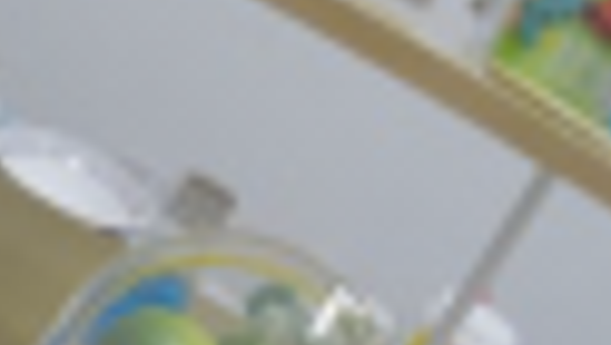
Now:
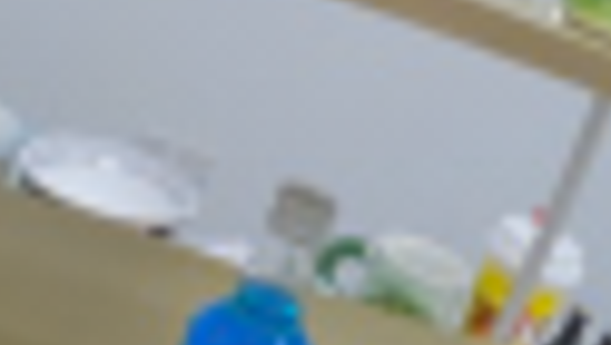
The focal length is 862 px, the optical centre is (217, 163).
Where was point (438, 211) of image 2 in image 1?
[402, 288]
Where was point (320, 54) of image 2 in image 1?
[316, 112]
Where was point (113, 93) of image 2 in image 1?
[108, 110]
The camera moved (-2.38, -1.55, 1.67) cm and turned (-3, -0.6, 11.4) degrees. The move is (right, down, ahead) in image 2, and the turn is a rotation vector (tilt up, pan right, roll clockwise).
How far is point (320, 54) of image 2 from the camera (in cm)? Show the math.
Same point in image 1: (316, 112)
Lens distortion: small
Corrected for the turn = (316, 112) rotated by (3, 0.6, -11.4) degrees = (309, 47)
Shift in x = 309 − 320 = -11 px
Pixels from centre = 309 − 217 = 92 px
Depth = (focal length × move right − pixels from centre × move ahead) ÷ shift = (862 × (-2.38) − 92 × 1.67) ÷ (-11) = (-2051.56 − 153.64) ÷ (-11) = -2205.2 ÷ (-11) = 200.5 cm
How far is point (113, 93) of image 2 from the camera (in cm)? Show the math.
Same point in image 1: (108, 110)
Lens distortion: small
Corrected for the turn = (108, 110) rotated by (3, 0.6, -11.4) degrees = (104, 87)
Shift in x = 104 − 113 = -9 px, too small to triangulate
Depth ≈ 210.6 cm
